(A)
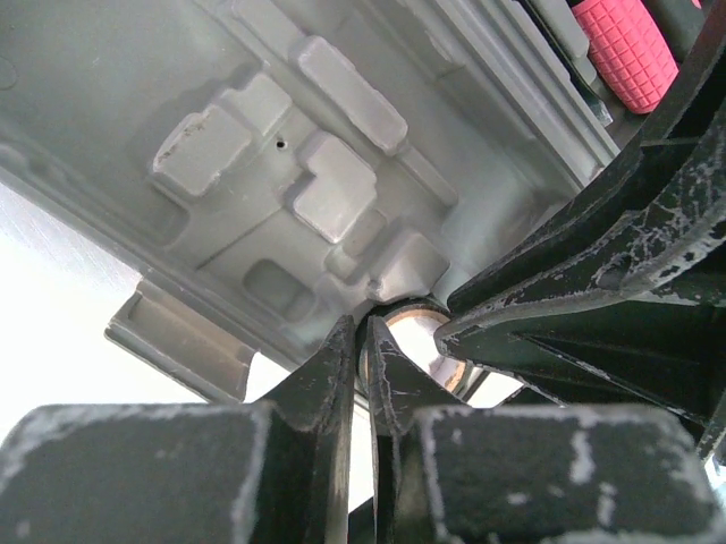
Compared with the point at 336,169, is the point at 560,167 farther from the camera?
Yes.
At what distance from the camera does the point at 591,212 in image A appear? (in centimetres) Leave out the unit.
11.2
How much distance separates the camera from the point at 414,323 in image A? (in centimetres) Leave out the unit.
15.8
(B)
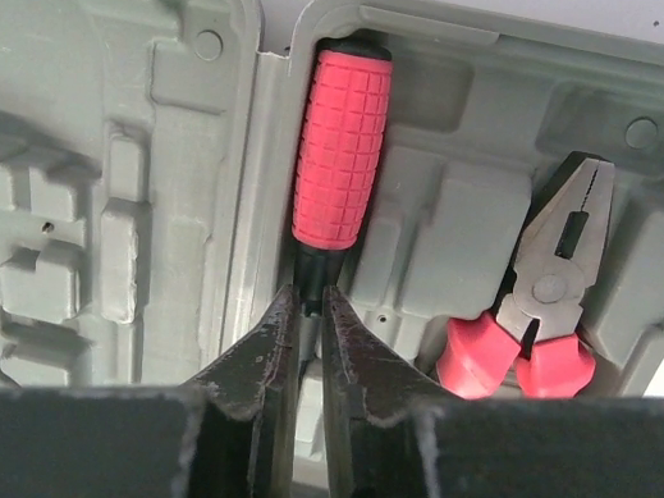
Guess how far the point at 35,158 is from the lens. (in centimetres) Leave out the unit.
15.3
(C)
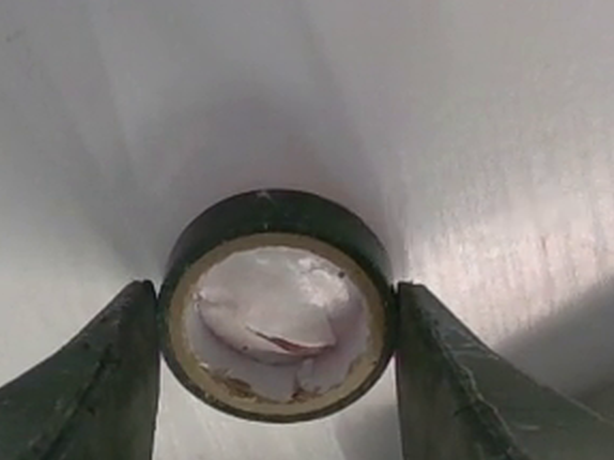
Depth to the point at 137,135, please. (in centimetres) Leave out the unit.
14.3
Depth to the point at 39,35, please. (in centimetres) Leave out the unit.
13.3
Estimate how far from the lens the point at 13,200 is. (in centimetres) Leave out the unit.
14.8
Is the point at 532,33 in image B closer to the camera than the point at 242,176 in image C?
Yes.
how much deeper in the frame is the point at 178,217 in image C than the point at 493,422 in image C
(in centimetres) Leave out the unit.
6.4
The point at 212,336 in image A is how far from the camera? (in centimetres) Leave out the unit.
13.0
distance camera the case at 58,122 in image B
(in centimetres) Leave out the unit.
15.4
